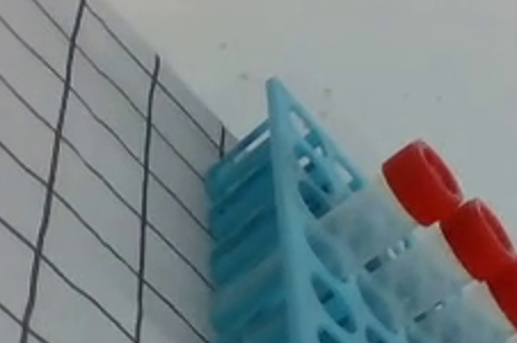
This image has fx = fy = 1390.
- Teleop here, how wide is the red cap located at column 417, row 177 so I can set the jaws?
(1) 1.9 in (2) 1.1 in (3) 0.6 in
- (2) 1.1 in
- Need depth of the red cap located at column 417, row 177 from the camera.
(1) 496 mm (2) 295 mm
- (1) 496 mm
